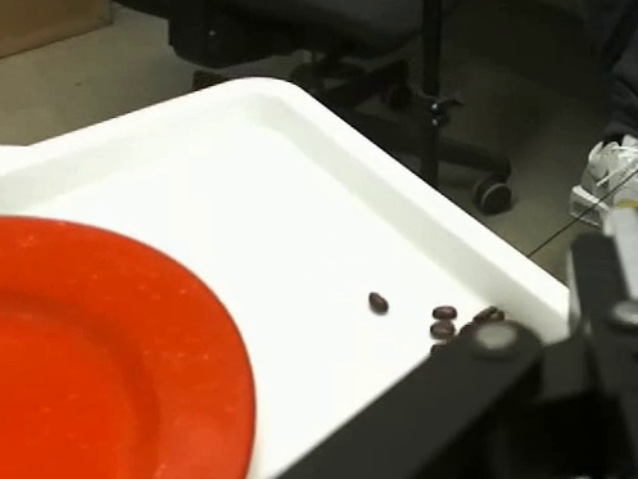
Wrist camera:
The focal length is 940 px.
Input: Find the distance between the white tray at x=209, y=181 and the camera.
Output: About 49.5 centimeters from the camera.
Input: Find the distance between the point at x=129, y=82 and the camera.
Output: About 204.8 centimeters from the camera.
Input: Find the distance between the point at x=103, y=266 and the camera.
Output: About 41.6 centimeters from the camera.
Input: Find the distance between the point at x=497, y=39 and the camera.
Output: About 223.8 centimeters from the camera.
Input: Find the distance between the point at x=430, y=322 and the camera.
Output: About 40.6 centimeters from the camera.
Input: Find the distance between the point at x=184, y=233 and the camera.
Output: About 46.5 centimeters from the camera.
